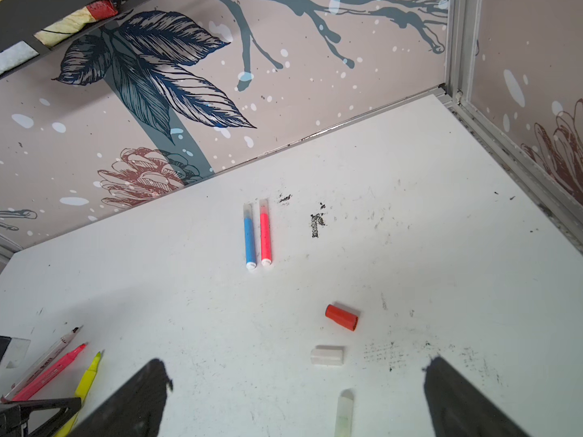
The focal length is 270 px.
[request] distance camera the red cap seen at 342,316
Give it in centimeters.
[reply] 33.3cm
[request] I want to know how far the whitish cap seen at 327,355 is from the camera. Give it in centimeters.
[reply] 31.7cm
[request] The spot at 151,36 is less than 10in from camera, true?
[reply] no
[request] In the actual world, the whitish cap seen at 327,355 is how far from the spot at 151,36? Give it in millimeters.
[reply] 563mm
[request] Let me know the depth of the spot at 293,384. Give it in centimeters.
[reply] 32.2cm
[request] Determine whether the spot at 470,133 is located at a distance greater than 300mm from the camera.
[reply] yes
